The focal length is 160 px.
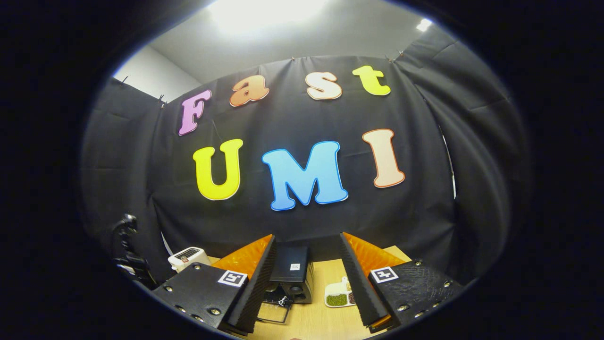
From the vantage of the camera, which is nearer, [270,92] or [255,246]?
[255,246]

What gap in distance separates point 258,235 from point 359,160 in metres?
0.614

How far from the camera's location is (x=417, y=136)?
0.603 metres

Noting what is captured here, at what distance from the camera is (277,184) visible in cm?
65.9

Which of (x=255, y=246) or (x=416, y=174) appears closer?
(x=255, y=246)

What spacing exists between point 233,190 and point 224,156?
7.57 inches

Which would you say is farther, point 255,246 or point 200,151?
point 200,151

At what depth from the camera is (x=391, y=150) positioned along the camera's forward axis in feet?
2.040

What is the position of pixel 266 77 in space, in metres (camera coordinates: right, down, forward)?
(-0.217, -0.639, 0.709)

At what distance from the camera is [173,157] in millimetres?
651

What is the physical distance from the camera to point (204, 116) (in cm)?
70.0

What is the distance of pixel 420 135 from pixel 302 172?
0.657 m

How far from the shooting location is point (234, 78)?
0.724 m

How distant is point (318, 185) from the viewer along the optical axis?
646 millimetres

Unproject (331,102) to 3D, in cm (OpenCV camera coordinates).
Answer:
(14.3, -40.1, 67.0)

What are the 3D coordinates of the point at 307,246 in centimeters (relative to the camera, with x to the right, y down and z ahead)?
(1.7, 32.3, 52.6)

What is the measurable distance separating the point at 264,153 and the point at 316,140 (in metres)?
0.245

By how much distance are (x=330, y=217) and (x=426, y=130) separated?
732mm

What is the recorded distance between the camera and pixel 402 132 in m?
0.623

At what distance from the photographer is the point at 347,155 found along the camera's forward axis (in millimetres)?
646

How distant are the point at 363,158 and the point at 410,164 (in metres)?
0.262
